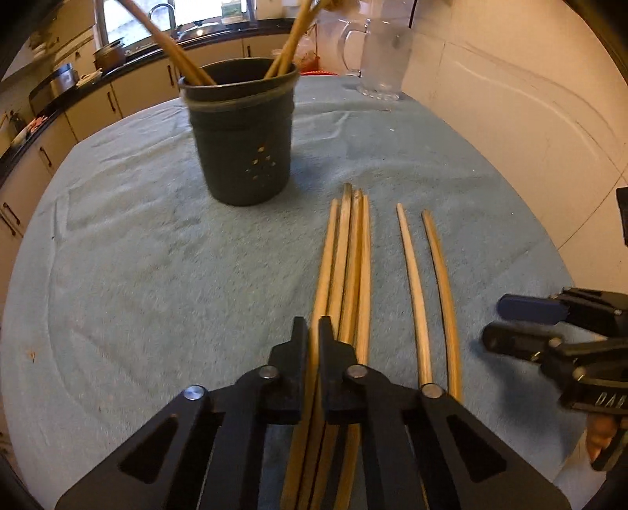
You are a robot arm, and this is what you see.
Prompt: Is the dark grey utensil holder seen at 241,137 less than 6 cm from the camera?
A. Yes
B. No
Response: B.

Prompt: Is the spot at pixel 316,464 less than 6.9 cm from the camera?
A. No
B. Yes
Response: A.

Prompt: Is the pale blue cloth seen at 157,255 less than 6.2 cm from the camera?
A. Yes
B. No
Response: B.

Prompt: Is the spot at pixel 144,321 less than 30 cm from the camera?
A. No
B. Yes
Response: B.

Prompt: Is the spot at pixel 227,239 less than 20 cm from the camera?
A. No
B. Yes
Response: B.

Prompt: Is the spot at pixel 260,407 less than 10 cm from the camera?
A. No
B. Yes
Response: B.

